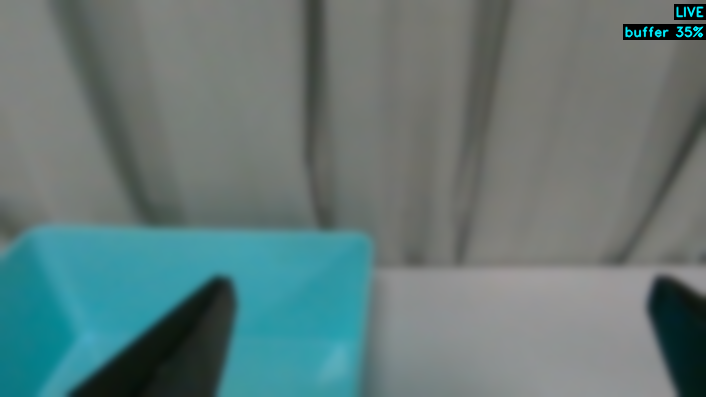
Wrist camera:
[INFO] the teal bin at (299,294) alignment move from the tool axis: left by 0.07m, down by 0.20m
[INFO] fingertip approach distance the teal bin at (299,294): 0.21m
